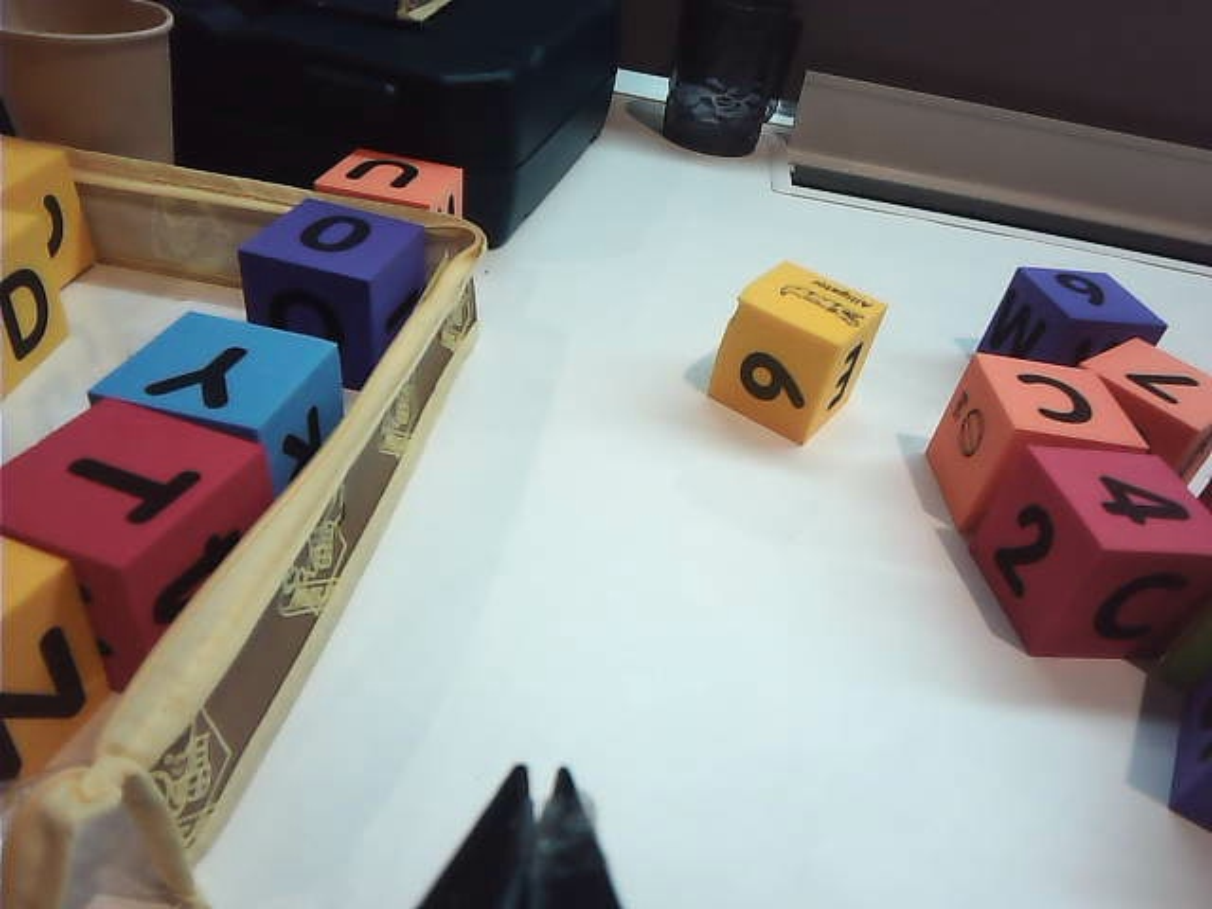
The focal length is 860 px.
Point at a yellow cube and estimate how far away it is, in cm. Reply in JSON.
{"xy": [802, 330], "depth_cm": 33.6}
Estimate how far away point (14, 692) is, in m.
0.183
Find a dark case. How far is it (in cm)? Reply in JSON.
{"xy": [495, 89], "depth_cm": 40.3}
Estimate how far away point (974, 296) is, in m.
0.508
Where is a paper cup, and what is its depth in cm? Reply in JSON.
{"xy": [86, 80], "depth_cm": 35.0}
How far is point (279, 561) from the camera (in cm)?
20.5
